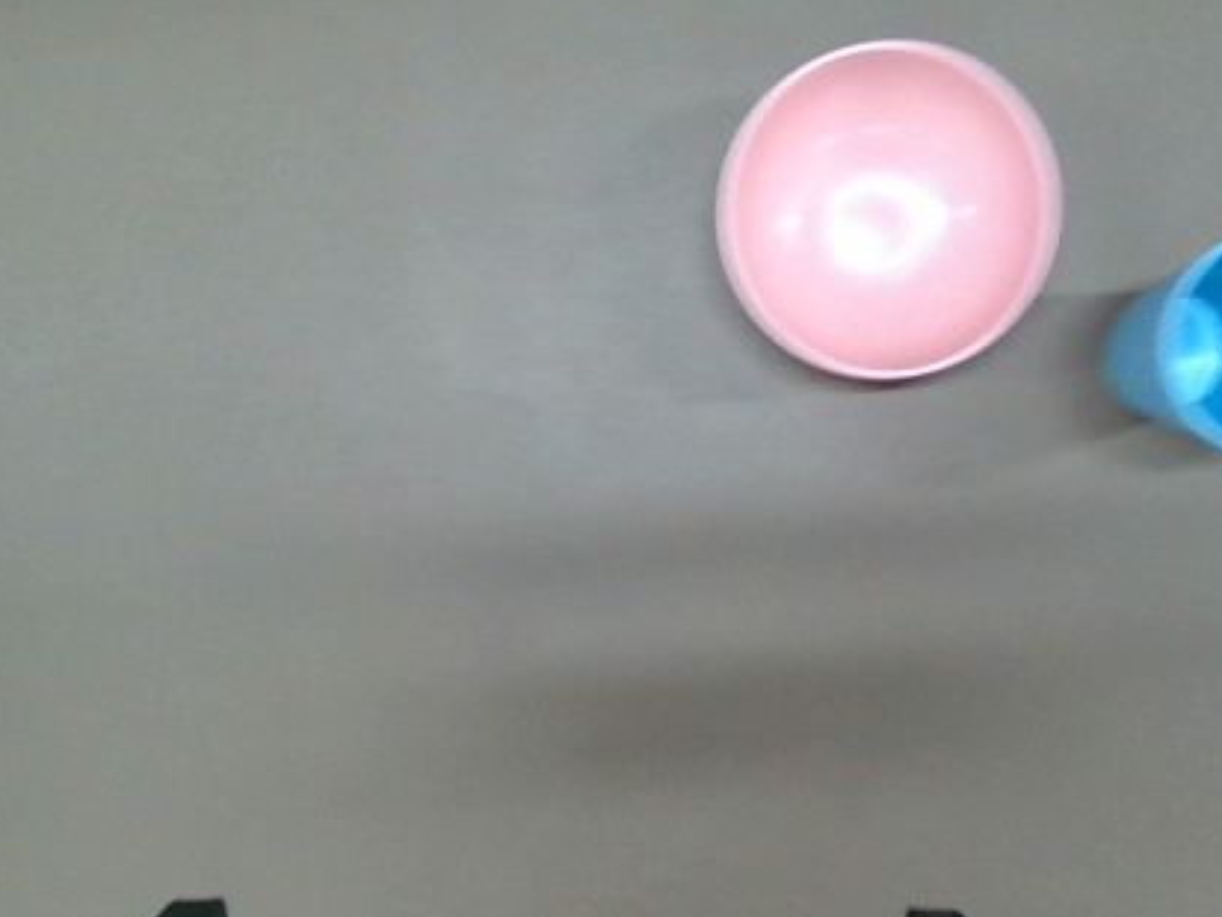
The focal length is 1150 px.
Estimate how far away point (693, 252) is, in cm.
52.4
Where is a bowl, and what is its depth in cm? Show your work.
Position in the image: (892, 178)
Endpoints: (717, 211), (1057, 211)
Size in pixels = 1057 - 717 = 340 px
Real size ≈ 13.9 cm
Distance = focal length · real size / size in pixels = 1150 · 13.9 / 340 = 47.0 cm
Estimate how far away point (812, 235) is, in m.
0.507
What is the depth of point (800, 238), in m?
0.506
